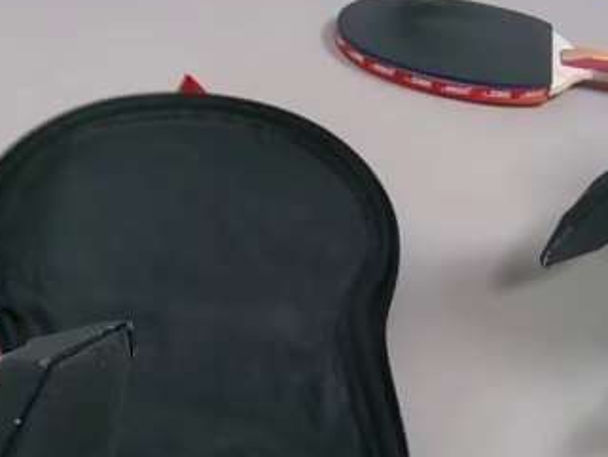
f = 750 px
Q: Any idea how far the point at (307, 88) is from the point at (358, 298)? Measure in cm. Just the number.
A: 20.4
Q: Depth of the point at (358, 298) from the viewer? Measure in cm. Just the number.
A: 28.0
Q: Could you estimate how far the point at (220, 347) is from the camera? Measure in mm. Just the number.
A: 255
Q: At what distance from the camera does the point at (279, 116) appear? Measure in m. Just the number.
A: 0.380
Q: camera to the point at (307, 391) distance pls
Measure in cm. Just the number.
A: 24.4
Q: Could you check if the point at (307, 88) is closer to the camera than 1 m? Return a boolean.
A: True
